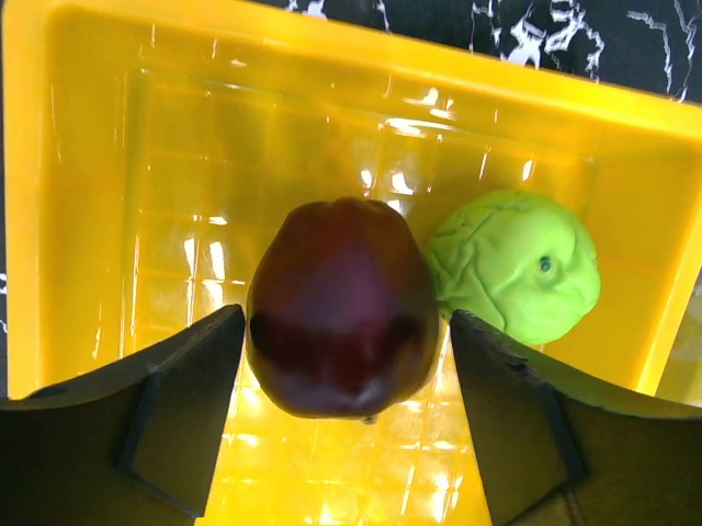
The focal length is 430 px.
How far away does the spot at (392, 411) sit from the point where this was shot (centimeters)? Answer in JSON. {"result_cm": 23.2}
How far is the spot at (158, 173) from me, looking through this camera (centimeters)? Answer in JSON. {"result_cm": 18.8}
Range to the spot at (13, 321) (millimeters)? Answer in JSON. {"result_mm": 137}
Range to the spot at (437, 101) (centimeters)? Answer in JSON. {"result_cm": 16.9}
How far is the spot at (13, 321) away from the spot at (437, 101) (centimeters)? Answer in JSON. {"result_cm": 16.9}
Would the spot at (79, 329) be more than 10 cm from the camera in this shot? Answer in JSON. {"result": true}
